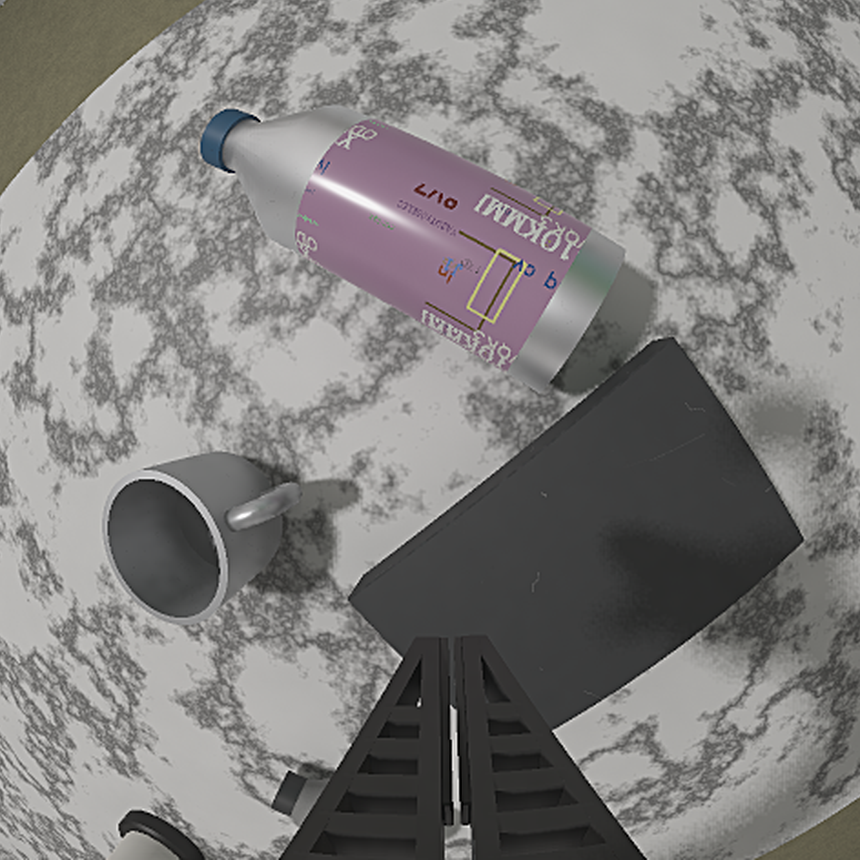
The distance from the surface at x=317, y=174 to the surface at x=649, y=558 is 0.203 m.
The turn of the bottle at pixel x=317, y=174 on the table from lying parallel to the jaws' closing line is 32°.
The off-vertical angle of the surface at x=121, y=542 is 0°.
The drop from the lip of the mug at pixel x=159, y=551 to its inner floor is 0.057 m.
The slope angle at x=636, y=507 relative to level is 0°.
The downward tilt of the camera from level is 79°.
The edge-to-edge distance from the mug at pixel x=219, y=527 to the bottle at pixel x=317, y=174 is 0.088 m.
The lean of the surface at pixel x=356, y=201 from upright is 78°.
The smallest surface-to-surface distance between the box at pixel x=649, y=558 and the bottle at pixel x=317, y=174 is 0.019 m.
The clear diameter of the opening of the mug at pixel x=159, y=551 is 0.066 m.
